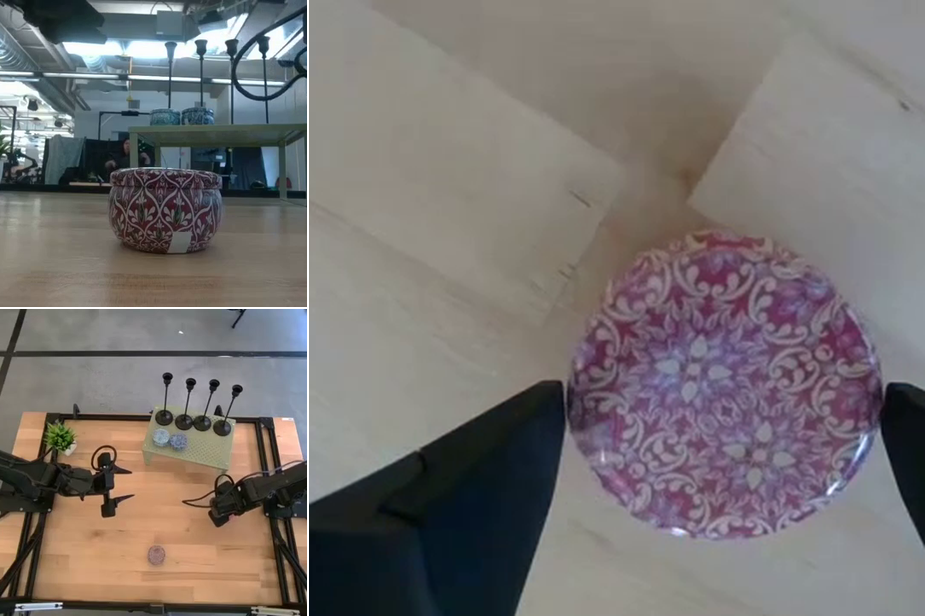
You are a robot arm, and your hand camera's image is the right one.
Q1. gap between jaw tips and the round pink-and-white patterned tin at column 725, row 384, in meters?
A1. 0.014

